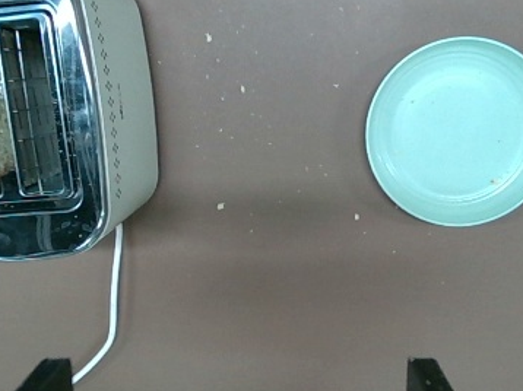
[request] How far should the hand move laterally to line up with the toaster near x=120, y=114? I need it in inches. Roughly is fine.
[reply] left: 5 inches
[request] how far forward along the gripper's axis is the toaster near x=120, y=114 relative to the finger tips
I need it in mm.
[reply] 341 millimetres
